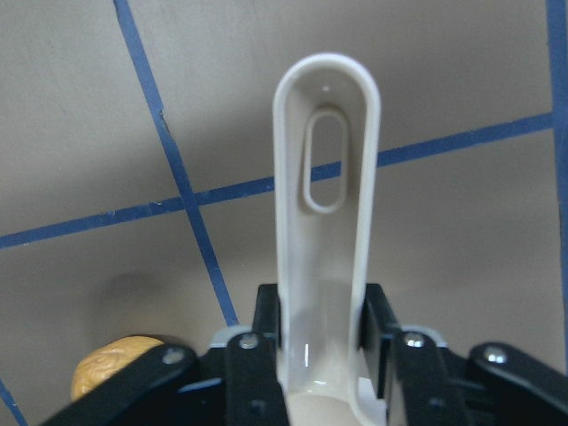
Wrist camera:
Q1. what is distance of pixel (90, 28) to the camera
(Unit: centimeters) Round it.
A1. approx. 26 centimeters

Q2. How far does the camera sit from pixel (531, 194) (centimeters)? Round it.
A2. approx. 25 centimeters

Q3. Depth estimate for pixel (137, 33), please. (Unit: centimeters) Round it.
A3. approx. 26 centimeters

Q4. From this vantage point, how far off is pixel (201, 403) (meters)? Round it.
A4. approx. 0.10 meters

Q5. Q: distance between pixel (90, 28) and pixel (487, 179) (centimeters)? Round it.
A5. approx. 26 centimeters

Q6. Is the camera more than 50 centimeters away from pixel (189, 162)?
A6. no

